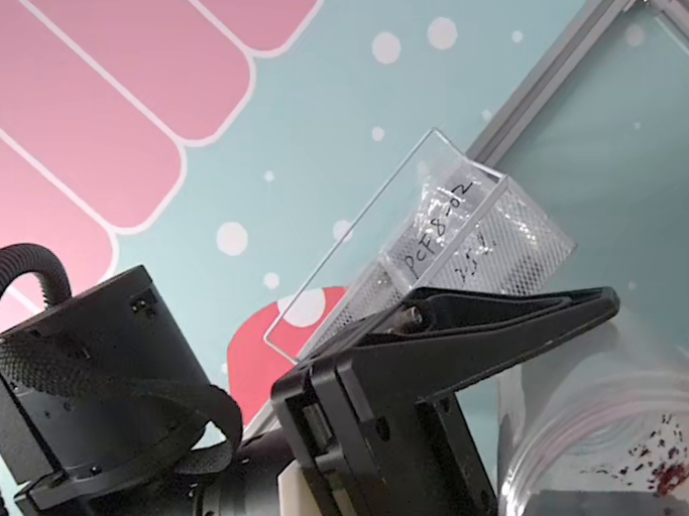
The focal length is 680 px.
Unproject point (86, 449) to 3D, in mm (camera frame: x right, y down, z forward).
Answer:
(-88, 64, 254)

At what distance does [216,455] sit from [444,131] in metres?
0.48

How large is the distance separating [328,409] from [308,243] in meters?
0.50

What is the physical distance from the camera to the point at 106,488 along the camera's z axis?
0.26 m

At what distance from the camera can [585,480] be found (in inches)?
5.70

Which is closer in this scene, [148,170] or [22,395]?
[22,395]

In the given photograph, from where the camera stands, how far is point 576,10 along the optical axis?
25.95 inches

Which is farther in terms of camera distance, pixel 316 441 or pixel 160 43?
pixel 160 43

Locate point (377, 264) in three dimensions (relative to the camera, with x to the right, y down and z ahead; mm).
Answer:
(36, 7, 660)

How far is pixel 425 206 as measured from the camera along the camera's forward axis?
0.63 metres

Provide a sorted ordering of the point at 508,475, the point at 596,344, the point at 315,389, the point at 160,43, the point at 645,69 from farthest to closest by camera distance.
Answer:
the point at 160,43 → the point at 645,69 → the point at 315,389 → the point at 596,344 → the point at 508,475

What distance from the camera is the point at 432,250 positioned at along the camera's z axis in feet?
1.99

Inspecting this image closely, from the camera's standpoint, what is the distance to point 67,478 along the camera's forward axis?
0.26 m

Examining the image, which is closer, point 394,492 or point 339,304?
point 394,492

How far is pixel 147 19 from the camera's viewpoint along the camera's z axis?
0.70 metres

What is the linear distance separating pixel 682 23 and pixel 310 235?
0.41 m

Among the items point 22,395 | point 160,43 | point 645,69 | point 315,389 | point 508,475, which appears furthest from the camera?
point 160,43

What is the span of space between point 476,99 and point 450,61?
0.137 ft

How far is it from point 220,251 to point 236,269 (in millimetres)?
23

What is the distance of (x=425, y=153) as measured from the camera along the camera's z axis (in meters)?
0.65

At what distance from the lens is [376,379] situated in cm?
19.7

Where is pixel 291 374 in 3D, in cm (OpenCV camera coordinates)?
(-1.5, 3.4, 21.3)

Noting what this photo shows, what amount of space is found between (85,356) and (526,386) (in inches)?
5.99
